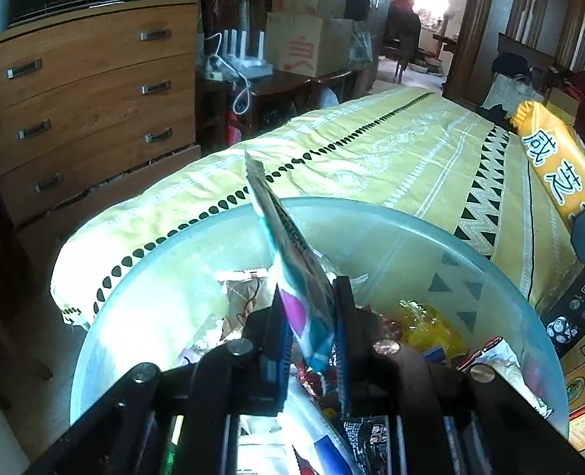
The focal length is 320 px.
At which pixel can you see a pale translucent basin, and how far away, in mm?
(442,244), 258 mm

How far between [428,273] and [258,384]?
0.23 m

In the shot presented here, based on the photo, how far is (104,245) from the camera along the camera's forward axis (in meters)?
0.36

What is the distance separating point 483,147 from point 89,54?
1197mm

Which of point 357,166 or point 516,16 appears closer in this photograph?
point 357,166

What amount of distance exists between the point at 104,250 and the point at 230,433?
1.228ft

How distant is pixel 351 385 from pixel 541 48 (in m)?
2.25

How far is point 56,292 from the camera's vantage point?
370mm

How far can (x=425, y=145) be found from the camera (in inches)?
27.95

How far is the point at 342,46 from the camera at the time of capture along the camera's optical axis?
4.956 ft

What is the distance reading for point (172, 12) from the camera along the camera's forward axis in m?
0.74

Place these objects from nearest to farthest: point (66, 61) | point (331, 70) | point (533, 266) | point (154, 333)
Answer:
point (154, 333) < point (533, 266) < point (66, 61) < point (331, 70)

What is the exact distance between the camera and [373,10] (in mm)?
1696

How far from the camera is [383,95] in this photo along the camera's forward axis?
97.0cm

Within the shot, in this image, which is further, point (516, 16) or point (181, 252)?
point (516, 16)

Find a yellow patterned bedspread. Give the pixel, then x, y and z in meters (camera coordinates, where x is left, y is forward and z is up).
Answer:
(391, 142), at (-0.229, 0.677, 0.218)

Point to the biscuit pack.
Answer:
(570, 193)

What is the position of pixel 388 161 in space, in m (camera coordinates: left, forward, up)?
(-0.197, 0.614, 0.157)

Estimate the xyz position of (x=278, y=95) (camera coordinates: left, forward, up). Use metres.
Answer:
(0.066, 1.287, 0.626)

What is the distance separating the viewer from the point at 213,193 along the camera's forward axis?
0.45 meters
